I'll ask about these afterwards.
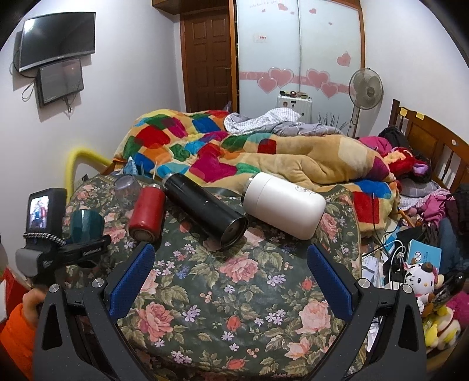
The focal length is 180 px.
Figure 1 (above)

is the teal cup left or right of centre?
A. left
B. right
A.
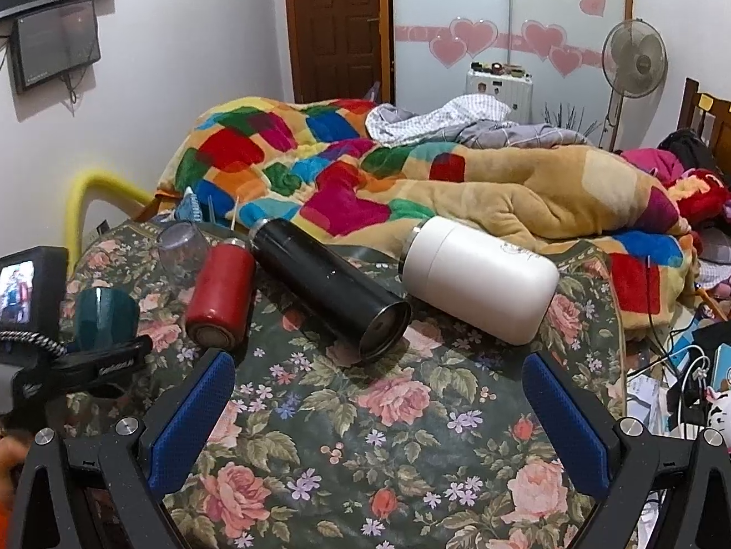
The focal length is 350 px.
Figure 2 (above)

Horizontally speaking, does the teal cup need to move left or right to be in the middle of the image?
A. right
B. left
A.
